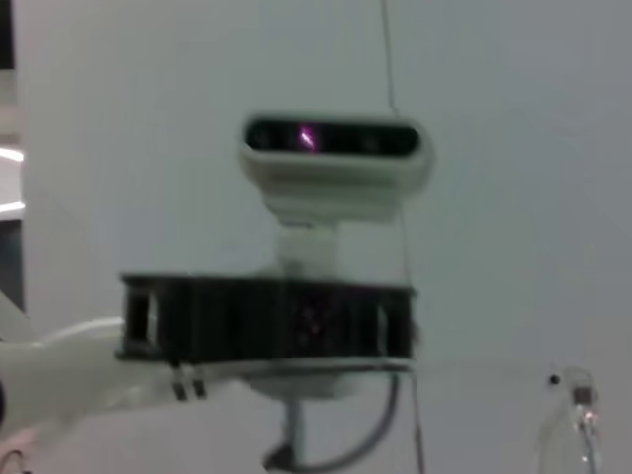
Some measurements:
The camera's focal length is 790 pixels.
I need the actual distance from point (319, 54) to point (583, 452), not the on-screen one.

about 44.8 cm

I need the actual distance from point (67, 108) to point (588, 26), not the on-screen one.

about 50.5 cm

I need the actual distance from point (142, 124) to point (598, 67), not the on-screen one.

about 43.9 cm

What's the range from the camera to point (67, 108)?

about 76.7 cm

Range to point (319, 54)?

about 75.8 cm

